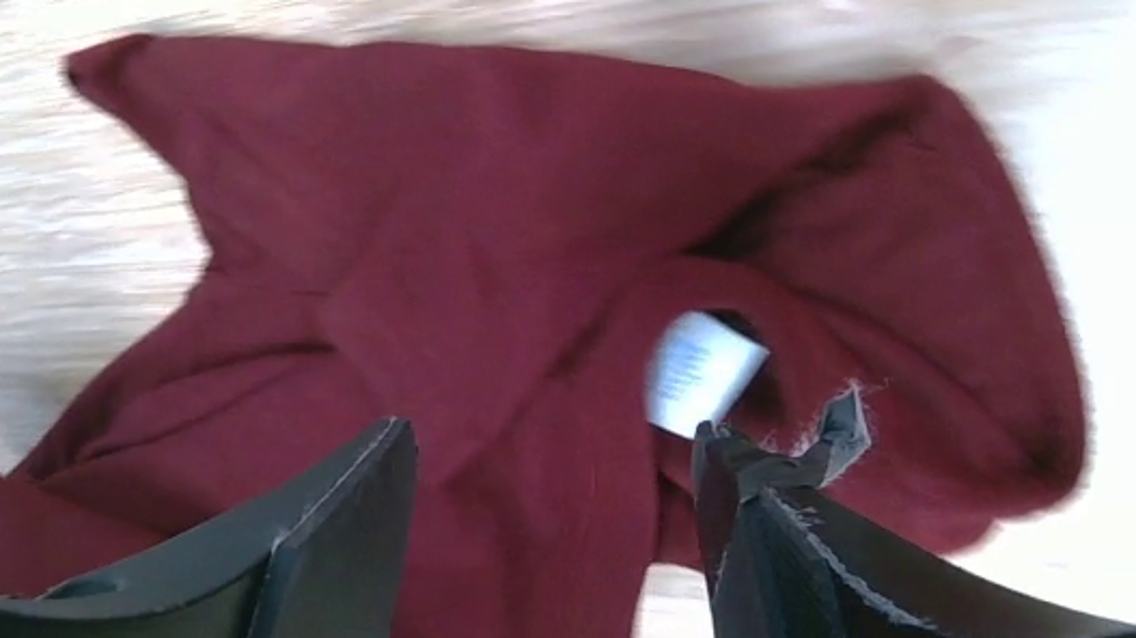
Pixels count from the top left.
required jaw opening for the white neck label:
2 cm
